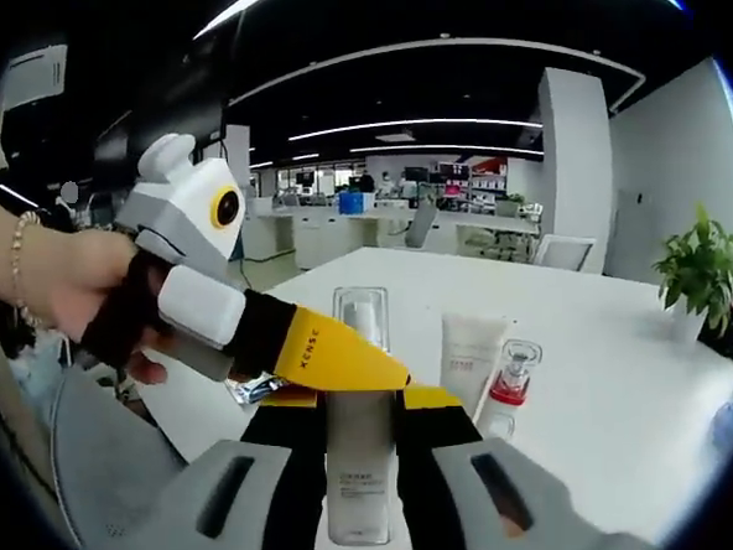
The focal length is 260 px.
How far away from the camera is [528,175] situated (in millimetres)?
4481

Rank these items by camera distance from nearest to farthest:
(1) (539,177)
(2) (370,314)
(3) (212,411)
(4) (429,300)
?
(2) (370,314) → (3) (212,411) → (4) (429,300) → (1) (539,177)

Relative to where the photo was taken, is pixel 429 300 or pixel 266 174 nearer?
pixel 429 300

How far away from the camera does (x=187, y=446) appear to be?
232mm

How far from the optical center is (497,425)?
6.68 inches

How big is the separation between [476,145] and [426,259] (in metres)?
4.76

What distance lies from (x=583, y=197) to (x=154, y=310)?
283.7cm

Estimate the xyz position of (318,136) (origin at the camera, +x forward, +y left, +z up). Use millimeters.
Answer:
(4810, 985, 2855)

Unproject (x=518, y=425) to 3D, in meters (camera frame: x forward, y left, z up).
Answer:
(0.274, -0.211, -0.211)

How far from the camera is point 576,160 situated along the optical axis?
168.2cm

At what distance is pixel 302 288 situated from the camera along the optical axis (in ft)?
2.63

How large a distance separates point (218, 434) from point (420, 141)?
564.3 centimetres

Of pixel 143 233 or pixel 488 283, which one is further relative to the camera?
pixel 488 283

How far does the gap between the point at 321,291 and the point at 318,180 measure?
15.511ft

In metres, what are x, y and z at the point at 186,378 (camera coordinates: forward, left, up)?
(0.365, 0.326, -0.191)

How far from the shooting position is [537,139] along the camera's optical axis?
3.96m

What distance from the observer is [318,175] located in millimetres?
4982

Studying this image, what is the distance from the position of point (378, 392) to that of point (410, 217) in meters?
2.70

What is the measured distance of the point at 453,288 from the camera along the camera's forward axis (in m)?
0.77

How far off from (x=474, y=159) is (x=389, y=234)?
3.24 metres

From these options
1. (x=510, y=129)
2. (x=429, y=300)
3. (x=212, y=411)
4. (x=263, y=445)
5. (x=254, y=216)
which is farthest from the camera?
(x=510, y=129)

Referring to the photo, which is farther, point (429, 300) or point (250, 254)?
point (250, 254)

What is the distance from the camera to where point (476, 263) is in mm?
1034
